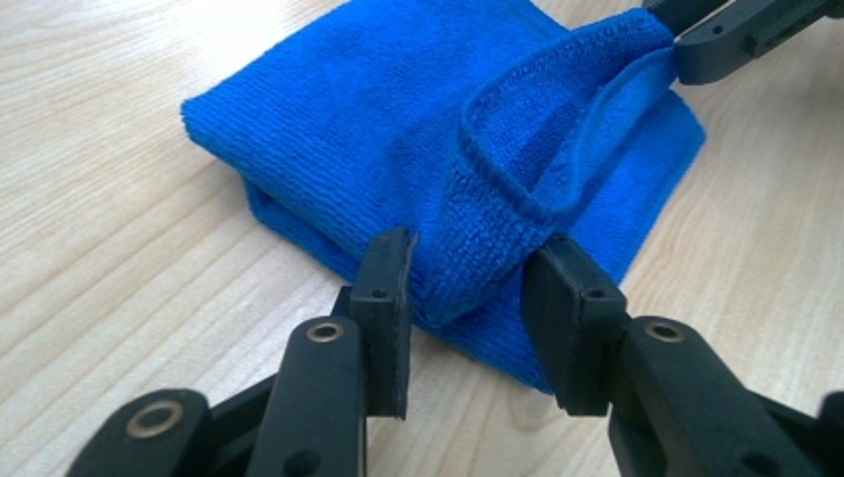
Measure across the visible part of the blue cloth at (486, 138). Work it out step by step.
True size ≈ 13.6 cm
Edge pixels: (311, 25), (641, 239)
Size in the image = √((641 - 311)² + (239 - 25)²) = 393 px
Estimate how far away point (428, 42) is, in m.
0.163
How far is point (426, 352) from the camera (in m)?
0.130
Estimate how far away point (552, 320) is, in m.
0.082
